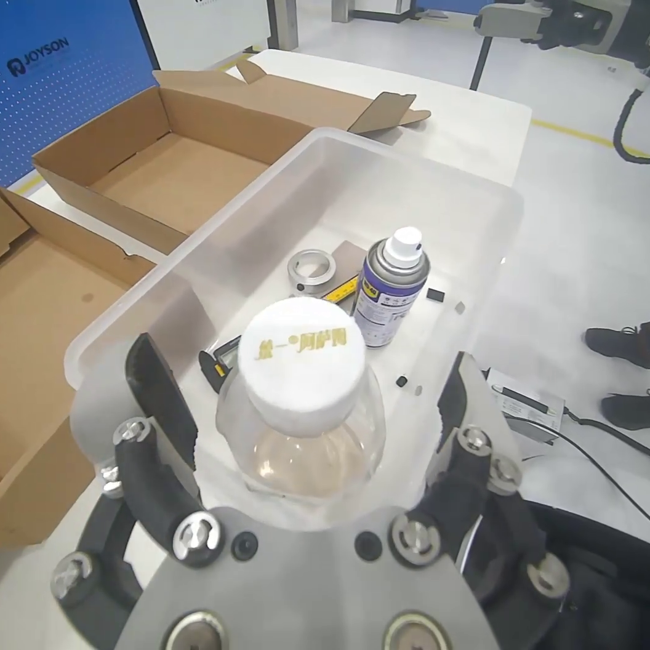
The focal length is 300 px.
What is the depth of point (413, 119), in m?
0.454
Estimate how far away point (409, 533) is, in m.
0.059
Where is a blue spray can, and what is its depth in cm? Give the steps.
Location: (388, 297)
Edges: (362, 270), (414, 301)
Size in the image = √((414 - 362)² + (301 - 270)²) = 61 px
Real size ≈ 4.2 cm
Depth = focal length · real size / size in the image = 300 · 4.2 / 61 = 20.7 cm
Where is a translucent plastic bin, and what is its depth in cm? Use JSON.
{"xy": [411, 164], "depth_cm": 25.3}
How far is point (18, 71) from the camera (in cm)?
142.6
